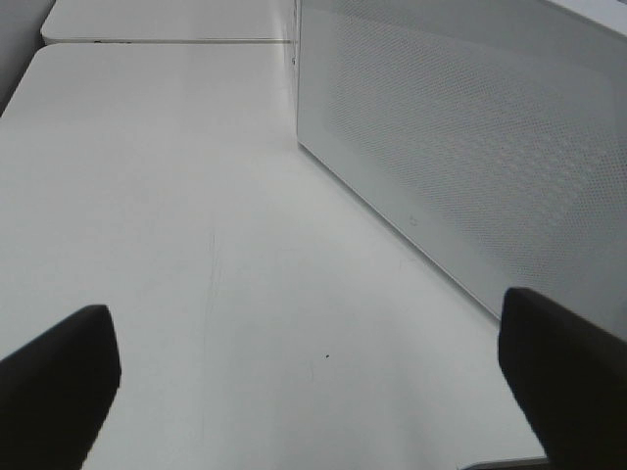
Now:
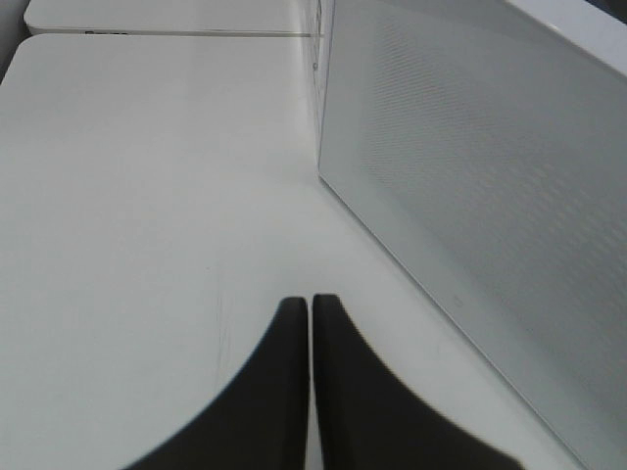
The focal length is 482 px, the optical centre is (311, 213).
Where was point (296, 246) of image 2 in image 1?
[278, 195]
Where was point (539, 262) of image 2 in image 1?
[466, 156]
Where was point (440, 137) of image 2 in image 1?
[386, 68]
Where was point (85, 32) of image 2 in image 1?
[94, 42]
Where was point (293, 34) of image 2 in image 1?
[276, 41]
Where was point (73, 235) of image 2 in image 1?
[84, 190]
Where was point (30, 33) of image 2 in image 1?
[46, 43]
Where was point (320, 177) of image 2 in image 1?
[299, 143]
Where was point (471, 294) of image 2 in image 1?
[423, 210]
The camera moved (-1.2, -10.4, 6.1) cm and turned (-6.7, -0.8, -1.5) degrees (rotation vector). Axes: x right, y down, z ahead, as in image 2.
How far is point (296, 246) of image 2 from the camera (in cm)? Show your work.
In image 1: (278, 195)
Lens distortion: small
Without the rotation = (278, 195) rotated by (6.7, 0.8, 1.5) degrees = (286, 137)
Shift in y = 137 − 246 = -109 px
Pixels from centre = 137 − 213 = -76 px
Depth = (focal length × move down − pixels from centre × move ahead) / shift = (482 × (-10.4) − (-76) × 6.1) / (-109) = (-5012.8 − (-463.6)) / (-109) = -4549.2 / (-109) = 41.7 cm
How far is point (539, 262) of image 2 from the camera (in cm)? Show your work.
In image 1: (466, 156)
Lens distortion: small
Without the rotation = (466, 156) rotated by (6.7, 0.8, 1.5) degrees = (479, 102)
Shift in y = 102 − 262 = -160 px
Pixels from centre = 102 − 213 = -111 px
Depth = (focal length × move down − pixels from centre × move ahead) / shift = (482 × (-10.4) − (-111) × 6.1) / (-160) = (-5012.8 − (-677.1)) / (-160) = -4335.7 / (-160) = 27.1 cm
